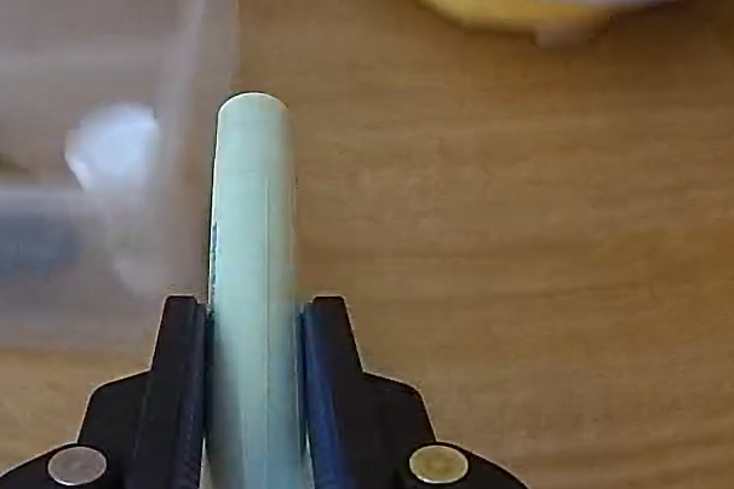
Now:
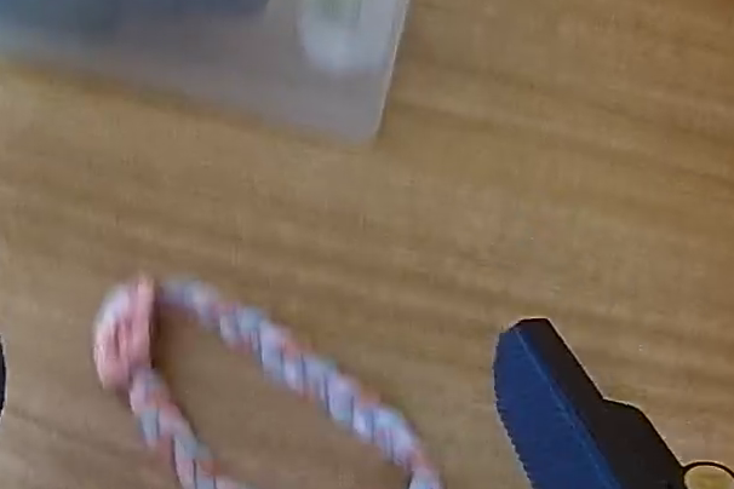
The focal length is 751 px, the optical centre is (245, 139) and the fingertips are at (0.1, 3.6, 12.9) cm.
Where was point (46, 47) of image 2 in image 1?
out of view
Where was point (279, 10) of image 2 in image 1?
[90, 258]
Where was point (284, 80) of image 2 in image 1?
[110, 313]
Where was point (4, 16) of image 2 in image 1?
out of view
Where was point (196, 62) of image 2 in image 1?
[31, 312]
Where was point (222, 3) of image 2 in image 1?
[38, 265]
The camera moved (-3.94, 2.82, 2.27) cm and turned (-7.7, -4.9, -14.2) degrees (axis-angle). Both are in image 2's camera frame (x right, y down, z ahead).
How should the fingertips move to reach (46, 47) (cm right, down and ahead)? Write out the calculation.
Match in image 1: out of view, so can't triangulate
Depth by eye ≈ 20.2 cm
Right of the camera = (x − centre x) × depth ÷ focal length = (46 − 245) × 20.2 ÷ 751 = -5.4 cm
Down from the camera = (y − centre y) × depth ÷ focal length = (47 − 139) × 20.2 ÷ 751 = -2.5 cm
Offset = (right, down, depth) − fingertips = (-5.4, -2.5, 20.2) − (0.1, 3.6, 12.9) = (-5.5, -6.1, 7.3) cm
Between the fingers? no
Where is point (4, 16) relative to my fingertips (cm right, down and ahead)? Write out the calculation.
Match in image 1: out of view, so can't triangulate
Depth by eye ≈ 19.6 cm
Right of the camera ≈ -6.6 cm
Down from the camera ≈ -3.4 cm
Offset = (right, down, depth) − fingertips = (-6.6, -3.4, 19.6) − (0.1, 3.6, 12.9) = (-6.7, -7.0, 6.7) cm
Between the fingers? no
